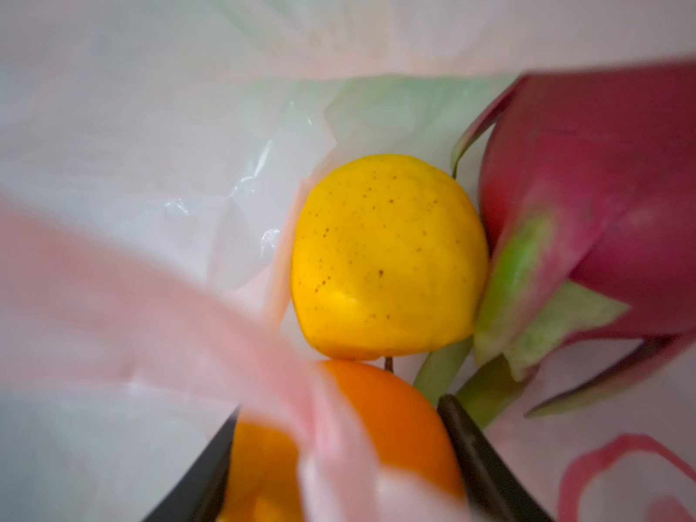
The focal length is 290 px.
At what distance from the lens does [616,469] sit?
0.112m

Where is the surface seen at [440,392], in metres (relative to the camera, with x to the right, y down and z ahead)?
(0.040, 0.053, 0.128)

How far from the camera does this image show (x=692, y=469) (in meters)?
0.107

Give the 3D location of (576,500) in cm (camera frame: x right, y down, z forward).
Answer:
(8.5, 8.3, 11.4)

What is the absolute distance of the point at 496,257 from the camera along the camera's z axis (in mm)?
89

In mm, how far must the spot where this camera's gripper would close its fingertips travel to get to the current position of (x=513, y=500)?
51

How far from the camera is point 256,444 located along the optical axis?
73mm

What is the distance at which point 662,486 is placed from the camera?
109 millimetres

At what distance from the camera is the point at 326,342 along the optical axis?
100 millimetres

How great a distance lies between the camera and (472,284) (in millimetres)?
92

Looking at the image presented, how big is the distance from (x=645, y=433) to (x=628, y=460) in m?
0.011

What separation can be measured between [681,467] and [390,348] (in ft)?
0.372

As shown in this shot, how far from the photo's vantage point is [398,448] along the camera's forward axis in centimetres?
6.9

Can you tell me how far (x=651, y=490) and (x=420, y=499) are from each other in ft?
0.346

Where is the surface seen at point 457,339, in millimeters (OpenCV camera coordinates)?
(35, 23, 96)

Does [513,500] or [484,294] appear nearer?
[513,500]

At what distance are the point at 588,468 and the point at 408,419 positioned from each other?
0.093 m

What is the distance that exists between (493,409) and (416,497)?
0.233 ft

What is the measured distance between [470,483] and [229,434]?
2.22 inches

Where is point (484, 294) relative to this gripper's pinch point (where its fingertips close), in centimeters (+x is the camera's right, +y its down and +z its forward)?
(4.6, -3.6, -0.3)

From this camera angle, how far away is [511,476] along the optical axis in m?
0.063
